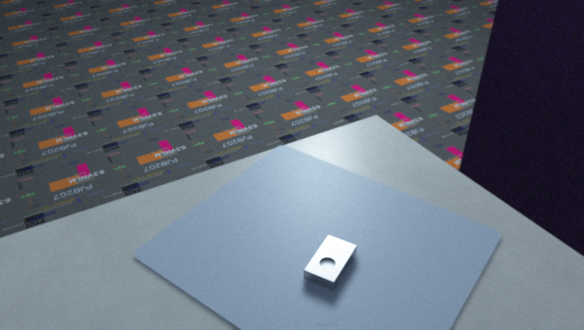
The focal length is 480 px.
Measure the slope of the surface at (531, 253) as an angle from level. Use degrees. roughly 0°
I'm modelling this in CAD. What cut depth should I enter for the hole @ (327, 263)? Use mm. roughly 4 mm
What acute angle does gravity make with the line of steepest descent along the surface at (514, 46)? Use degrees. roughly 0°
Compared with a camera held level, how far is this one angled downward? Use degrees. roughly 36°
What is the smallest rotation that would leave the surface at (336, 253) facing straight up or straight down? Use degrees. roughly 0°
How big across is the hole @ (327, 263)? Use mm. roughly 18 mm
